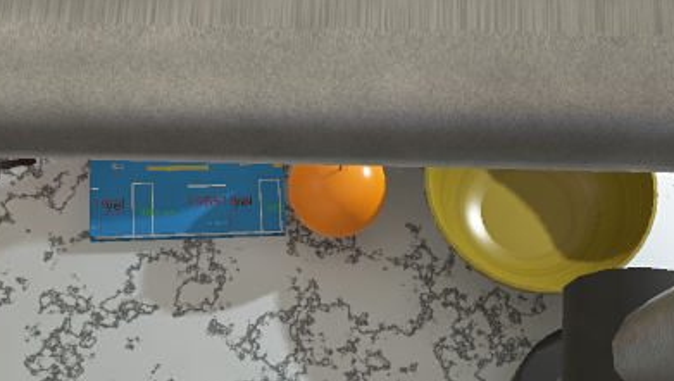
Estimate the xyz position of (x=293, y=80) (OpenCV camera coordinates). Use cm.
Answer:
(-1.4, -3.7, 45.5)

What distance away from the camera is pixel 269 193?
3.292 feet

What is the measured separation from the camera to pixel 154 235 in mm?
991

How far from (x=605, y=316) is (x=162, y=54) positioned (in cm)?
44.7

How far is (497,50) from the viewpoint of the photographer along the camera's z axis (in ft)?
1.477

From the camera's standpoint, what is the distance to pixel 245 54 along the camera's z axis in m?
0.455

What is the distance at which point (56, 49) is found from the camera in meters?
0.459

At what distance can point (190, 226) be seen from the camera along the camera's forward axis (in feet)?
3.242

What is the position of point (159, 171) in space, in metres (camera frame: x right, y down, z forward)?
(-0.132, -0.014, 1.004)

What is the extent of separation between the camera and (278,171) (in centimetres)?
101.1

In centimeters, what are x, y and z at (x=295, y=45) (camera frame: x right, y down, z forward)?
(-1.4, -4.8, 45.4)

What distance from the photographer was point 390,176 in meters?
1.021

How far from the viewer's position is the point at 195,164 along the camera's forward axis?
1.009 metres
